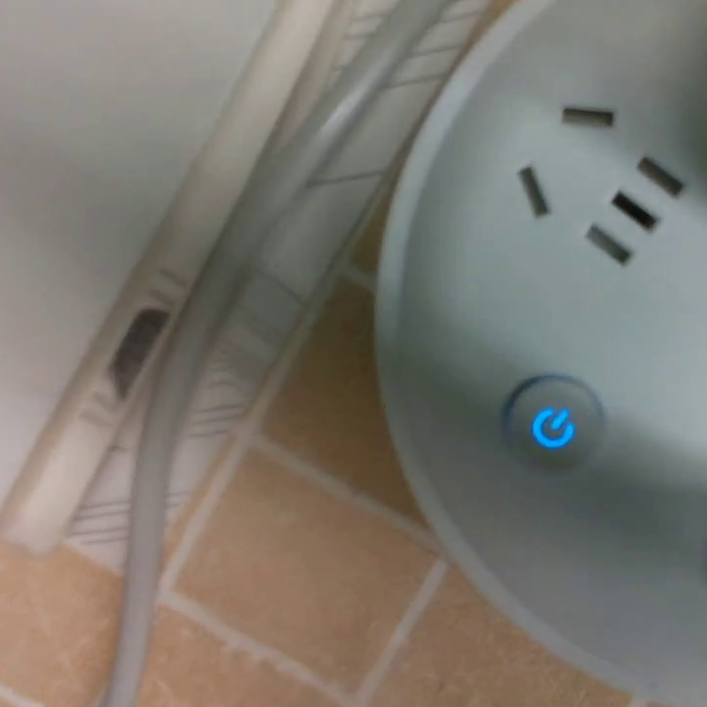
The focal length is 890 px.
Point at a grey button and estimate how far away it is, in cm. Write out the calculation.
Location: (554, 415)
Endpoints: (505, 422), (604, 422)
Apparent size = 604 − 505 = 99 px
True size ≈ 1.6 cm
Depth = focal length × true size / apparent size = 890 × 1.6 / 99 = 14.4 cm
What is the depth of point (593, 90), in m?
0.14
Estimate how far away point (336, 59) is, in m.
0.16
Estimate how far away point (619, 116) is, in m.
0.14
